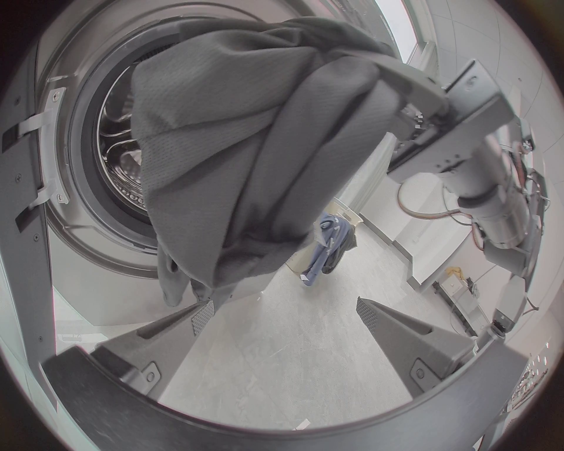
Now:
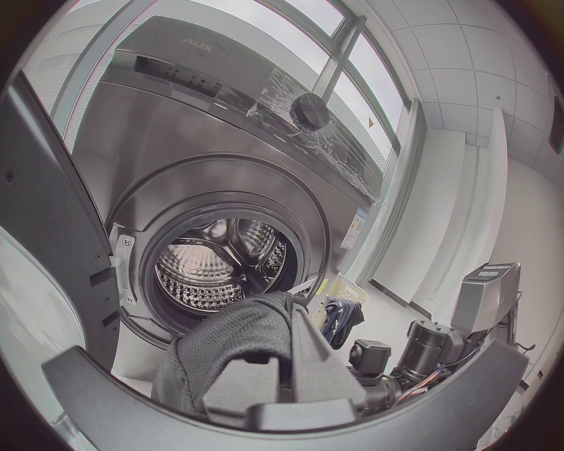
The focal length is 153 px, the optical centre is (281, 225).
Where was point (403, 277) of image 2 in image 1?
[389, 215]
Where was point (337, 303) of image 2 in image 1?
[333, 219]
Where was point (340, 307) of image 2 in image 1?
[337, 224]
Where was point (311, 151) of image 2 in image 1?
out of view
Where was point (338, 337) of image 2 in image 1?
[331, 259]
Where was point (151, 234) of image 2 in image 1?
moved
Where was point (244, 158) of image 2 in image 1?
out of view
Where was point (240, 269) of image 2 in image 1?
hidden
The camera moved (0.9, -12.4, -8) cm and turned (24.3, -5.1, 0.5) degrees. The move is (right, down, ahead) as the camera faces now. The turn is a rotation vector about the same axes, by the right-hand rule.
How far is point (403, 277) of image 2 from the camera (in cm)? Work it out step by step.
Same point in image 1: (389, 215)
Lens distortion: too large to triangulate
Depth ~ 173.0 cm
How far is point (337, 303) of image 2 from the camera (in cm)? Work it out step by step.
Same point in image 1: (333, 219)
Lens distortion: too large to triangulate
Depth ~ 56.5 cm
